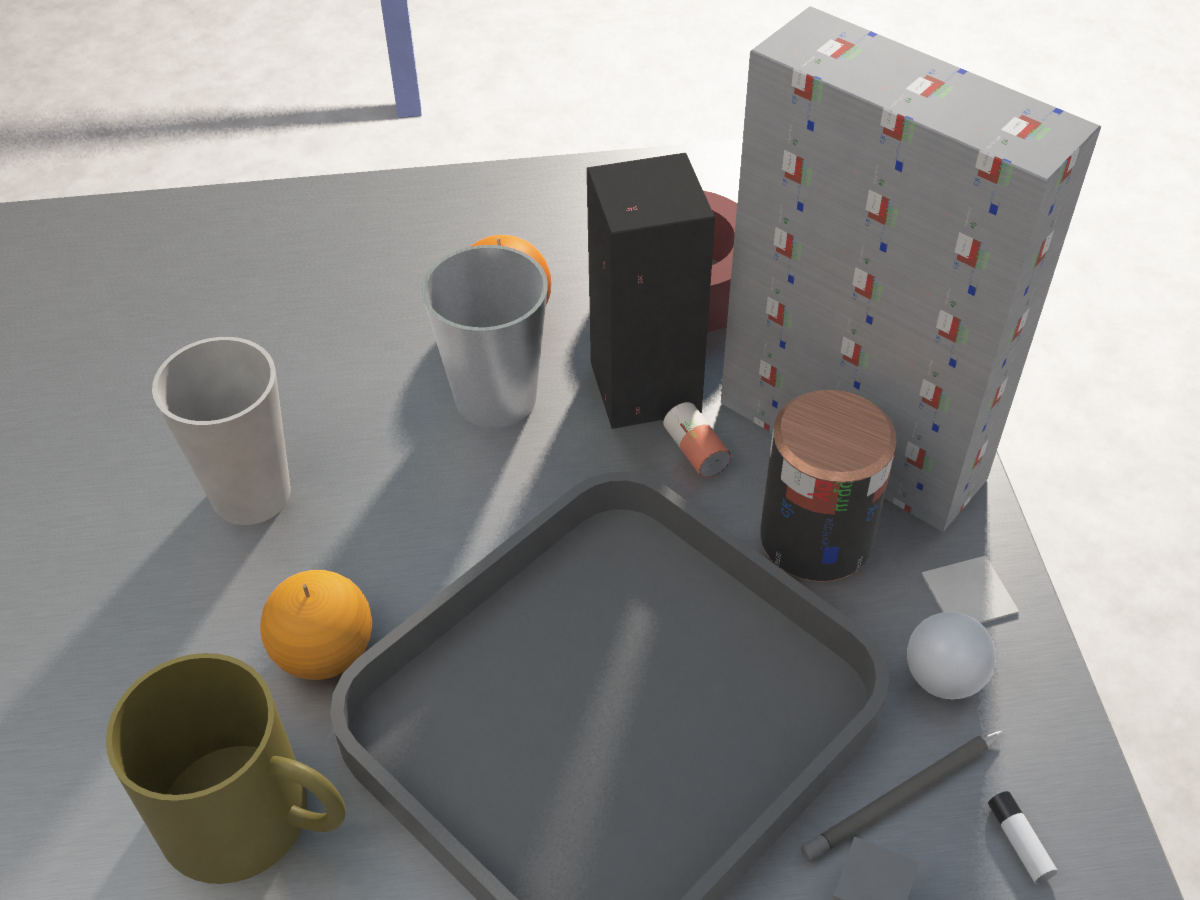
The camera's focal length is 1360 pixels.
1. Of the two, the cup @ (493, 354) and the pen @ (896, 796), which one is farther back? Use a full sentence.
As for the cup @ (493, 354) and the pen @ (896, 796), the farther away is the cup.
2. Give the depth of the point at (621, 609) relative to the camera. Use a full sentence.
The distance between the lens and the point at (621, 609) is 867 mm.
3. Work out whether the point at (427, 721) or the point at (431, 416) is the more distant one. Use a full sentence.
Of the point at (427, 721) and the point at (431, 416), the one with the larger depth is the point at (431, 416).
4. Find the real distance, not the image one, between the box @ (648, 285) and the point at (1004, 446). Use a full sentence.
From the box @ (648, 285) to the point at (1004, 446) it is 1280 mm.
5. What's the distance to the point at (653, 592) from the camera position? Use a full sentence.
The camera sees the point at (653, 592) at a depth of 876 mm.
